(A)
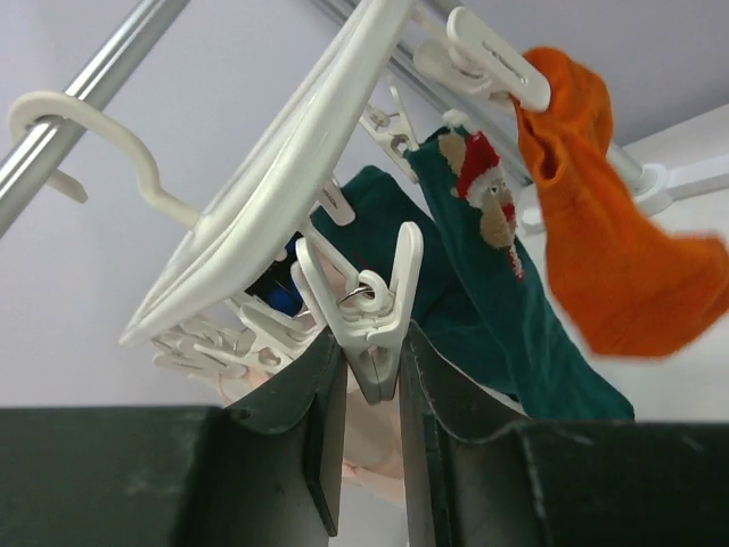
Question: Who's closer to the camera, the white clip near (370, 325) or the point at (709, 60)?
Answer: the white clip near (370, 325)

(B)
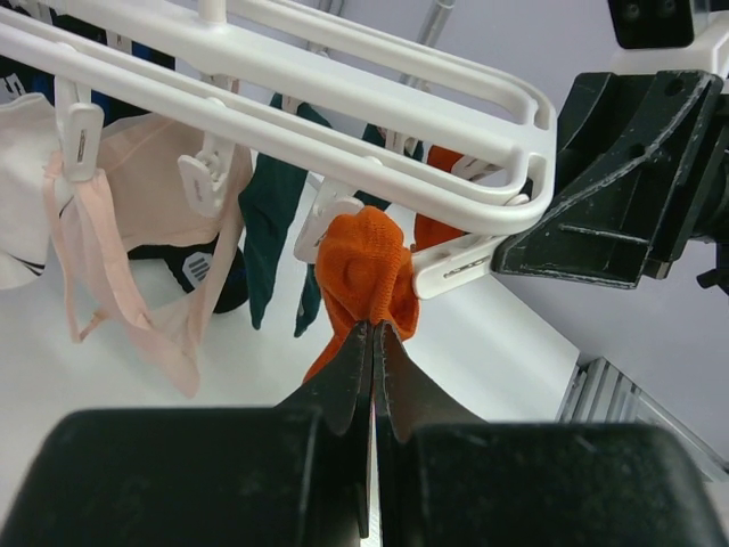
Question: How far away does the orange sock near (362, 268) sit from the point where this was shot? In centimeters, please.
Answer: 14.4 cm

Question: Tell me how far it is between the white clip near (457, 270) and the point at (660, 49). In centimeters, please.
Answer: 16.5 cm

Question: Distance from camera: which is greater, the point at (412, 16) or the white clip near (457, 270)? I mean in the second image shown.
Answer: the point at (412, 16)

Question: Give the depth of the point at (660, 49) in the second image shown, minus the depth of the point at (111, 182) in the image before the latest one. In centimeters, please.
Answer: -23.4 cm

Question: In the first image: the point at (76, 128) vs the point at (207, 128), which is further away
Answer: the point at (207, 128)

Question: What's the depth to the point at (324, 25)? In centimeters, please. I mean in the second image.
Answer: 25.5 cm

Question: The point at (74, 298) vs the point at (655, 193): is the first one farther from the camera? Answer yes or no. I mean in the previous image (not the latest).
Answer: no

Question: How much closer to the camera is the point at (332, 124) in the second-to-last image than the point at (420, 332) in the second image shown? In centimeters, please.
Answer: 55.8 cm

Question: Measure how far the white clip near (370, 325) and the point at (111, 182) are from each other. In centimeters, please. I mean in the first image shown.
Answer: 44.9 cm

